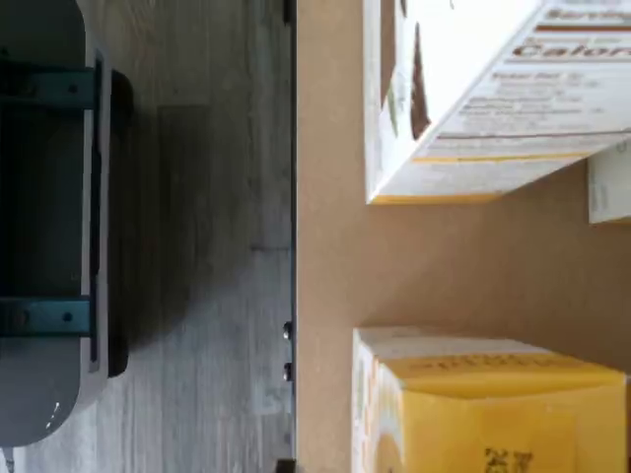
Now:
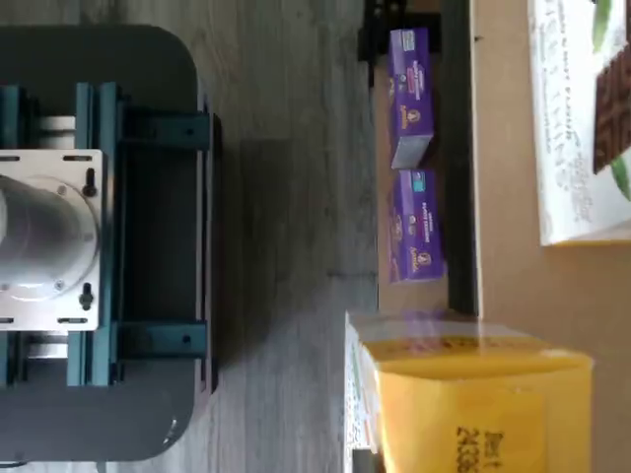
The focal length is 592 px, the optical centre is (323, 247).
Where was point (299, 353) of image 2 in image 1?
[219, 330]
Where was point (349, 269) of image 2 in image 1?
[273, 243]
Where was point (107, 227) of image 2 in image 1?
out of view
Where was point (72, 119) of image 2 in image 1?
out of view
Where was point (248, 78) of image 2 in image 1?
[167, 38]
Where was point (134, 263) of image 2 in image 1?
[14, 234]
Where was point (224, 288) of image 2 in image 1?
[140, 263]
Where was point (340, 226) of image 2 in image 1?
[264, 198]
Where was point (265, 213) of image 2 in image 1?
[184, 183]
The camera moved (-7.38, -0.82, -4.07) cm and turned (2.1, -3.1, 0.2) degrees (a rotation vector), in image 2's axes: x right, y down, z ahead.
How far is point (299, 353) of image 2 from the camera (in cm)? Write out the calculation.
Match in image 1: (219, 330)
Lens distortion: small
Corrected for the turn = (219, 330) rotated by (-2.1, 3.1, -0.2) degrees = (252, 352)
Parallax in x = 252 - 299 = -47 px
Pixels from centre = 252 - 323 = -71 px
Depth = (focal length * move right - pixels from centre * move ahead) / parallax = (592 * (-7.38) - (-71) * (-4.07)) / (-47) = (-4368.96 - 288.97) / (-47) = -4657.93 / (-47) = 99.1 cm
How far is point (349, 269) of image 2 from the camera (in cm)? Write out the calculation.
Match in image 1: (273, 243)
Lens distortion: small
Corrected for the turn = (273, 243) rotated by (-2.1, 3.1, -0.2) degrees = (305, 265)
Parallax in x = 305 - 349 = -44 px
Pixels from centre = 305 - 323 = -18 px
Depth = (focal length * move right - pixels from centre * move ahead) / parallax = (592 * (-7.38) - (-18) * (-4.07)) / (-44) = (-4368.96 - 73.26) / (-44) = -4442.22 / (-44) = 101.0 cm
